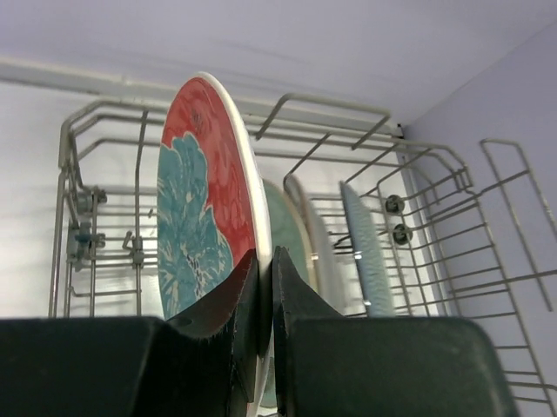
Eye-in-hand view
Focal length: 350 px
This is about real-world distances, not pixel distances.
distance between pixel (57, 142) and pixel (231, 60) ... 9.5 in.
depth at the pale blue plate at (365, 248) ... 11.7 in.
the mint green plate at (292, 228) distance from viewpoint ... 9.8 in.
